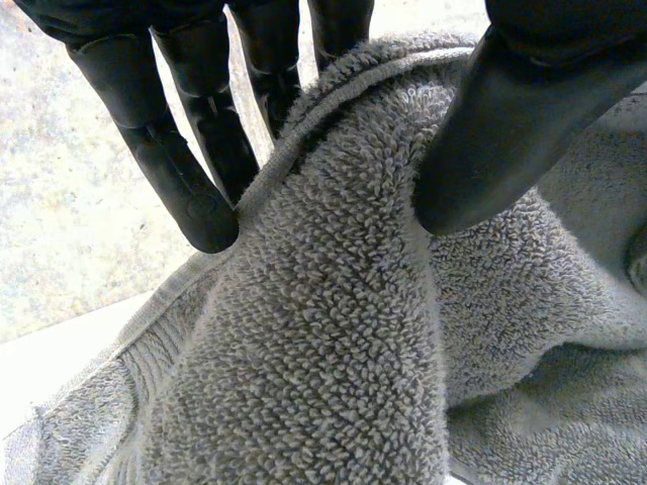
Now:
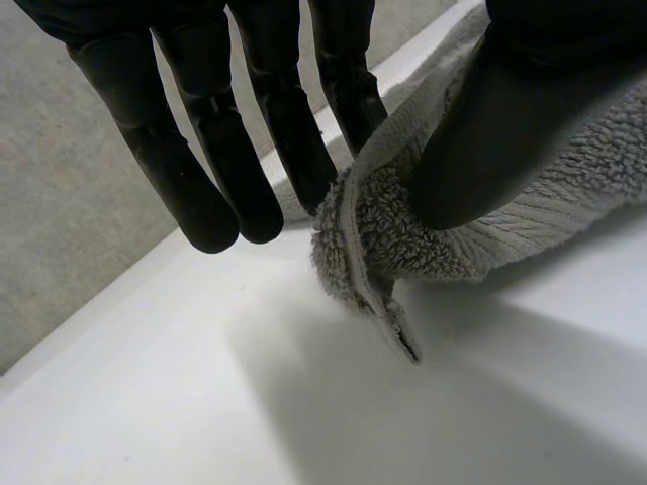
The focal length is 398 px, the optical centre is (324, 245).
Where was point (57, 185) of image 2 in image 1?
[43, 220]
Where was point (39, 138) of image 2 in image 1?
[46, 175]
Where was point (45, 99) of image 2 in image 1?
[68, 143]
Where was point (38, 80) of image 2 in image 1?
[70, 125]
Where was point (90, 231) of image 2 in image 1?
[56, 272]
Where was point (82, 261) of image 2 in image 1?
[35, 296]
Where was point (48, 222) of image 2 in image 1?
[18, 251]
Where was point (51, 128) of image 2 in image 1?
[61, 169]
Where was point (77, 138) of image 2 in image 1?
[82, 185]
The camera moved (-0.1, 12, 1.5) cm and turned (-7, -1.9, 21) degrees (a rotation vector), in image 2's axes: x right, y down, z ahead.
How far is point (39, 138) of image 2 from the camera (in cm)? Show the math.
Same point in image 1: (46, 175)
Lens distortion: small
Corrected for the turn = (46, 175) rotated by (7, 1.9, -21) degrees = (46, 229)
Parallax in y = 229 - 138 = 91 px
Pixels from centre = 229 - 245 = -16 px
Depth = (focal length * move down - pixels from centre * move ahead) / parallax = (398 * 12 - (-16) * 1.5) / 91 = (4776 - (-24)) / 91 = 4800 / 91 = 52.7 cm
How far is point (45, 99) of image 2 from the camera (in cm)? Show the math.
Same point in image 1: (68, 143)
Lens distortion: small
Corrected for the turn = (68, 143) rotated by (7, 1.9, -21) degrees = (52, 192)
Parallax in y = 192 - 99 = 93 px
Pixels from centre = 192 - 245 = -53 px
Depth = (focal length * move down - pixels from centre * move ahead) / parallax = (398 * 12 - (-53) * 1.5) / 93 = (4776 - (-79.5)) / 93 = 4855.5 / 93 = 52.2 cm
